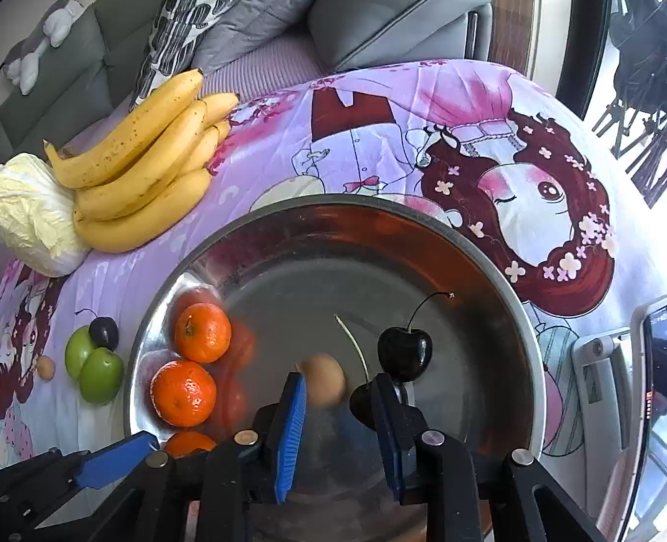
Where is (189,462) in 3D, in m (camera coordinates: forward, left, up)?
(0.066, 0.042, -0.054)

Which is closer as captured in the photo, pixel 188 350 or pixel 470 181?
pixel 188 350

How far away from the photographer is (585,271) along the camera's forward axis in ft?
0.477

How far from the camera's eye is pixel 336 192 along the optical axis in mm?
215

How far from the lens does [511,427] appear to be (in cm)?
10.7

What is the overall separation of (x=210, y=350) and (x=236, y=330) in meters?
0.027

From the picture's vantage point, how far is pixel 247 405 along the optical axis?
0.525 feet

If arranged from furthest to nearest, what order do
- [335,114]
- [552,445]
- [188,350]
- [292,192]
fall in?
1. [335,114]
2. [292,192]
3. [188,350]
4. [552,445]

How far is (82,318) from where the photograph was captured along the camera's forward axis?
0.226m

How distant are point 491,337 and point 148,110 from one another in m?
0.305

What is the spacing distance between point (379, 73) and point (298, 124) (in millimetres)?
134

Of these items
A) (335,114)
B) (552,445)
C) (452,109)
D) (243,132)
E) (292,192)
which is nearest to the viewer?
(552,445)

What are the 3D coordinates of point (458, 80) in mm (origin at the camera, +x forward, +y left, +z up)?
(271, -140, 222)

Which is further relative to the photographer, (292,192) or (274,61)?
(274,61)

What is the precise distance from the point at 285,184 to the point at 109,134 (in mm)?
181

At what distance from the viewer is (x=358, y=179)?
219 millimetres

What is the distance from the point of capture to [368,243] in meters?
0.180

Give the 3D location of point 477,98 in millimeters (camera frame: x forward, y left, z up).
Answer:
(247, -146, 183)

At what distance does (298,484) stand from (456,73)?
42.1 centimetres

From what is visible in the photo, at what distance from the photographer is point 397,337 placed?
0.459 ft

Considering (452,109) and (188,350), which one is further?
(452,109)

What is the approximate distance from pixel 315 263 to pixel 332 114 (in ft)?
0.582

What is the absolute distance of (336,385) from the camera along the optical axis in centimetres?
15.1
